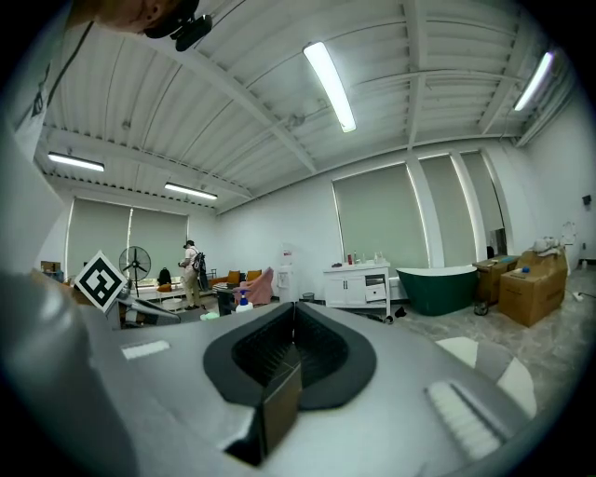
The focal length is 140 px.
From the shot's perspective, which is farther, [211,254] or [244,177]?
[211,254]

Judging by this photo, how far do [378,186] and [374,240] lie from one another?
1296 millimetres

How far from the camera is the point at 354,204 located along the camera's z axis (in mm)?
3231

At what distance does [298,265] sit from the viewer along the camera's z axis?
3.707 metres

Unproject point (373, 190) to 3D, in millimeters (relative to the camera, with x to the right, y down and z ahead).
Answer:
(1891, -1063, 3022)

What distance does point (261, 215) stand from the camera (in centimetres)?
453.9

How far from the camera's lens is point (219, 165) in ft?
9.529

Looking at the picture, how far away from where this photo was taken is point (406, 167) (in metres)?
2.660

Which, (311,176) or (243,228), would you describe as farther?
(243,228)

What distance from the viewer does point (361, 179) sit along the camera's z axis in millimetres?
3183

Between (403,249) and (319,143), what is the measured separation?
2.929m

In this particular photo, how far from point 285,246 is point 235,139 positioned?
2.663 meters

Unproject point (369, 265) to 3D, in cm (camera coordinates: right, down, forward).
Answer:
(139.3, 56.2, 242.1)

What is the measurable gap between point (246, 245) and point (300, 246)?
6.848 feet

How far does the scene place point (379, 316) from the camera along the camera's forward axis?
2.088 meters

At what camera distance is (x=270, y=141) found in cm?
253.3

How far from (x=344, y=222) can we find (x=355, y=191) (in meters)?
0.824

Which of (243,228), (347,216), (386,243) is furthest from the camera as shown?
(243,228)

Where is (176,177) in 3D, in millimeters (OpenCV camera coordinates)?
(-3227, -1573, 3022)

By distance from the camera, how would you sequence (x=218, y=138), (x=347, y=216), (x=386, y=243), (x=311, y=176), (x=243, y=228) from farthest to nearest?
1. (x=243, y=228)
2. (x=311, y=176)
3. (x=347, y=216)
4. (x=386, y=243)
5. (x=218, y=138)

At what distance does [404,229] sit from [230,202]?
18.605 ft

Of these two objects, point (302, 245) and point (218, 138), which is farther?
point (302, 245)

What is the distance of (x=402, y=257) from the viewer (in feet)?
8.542
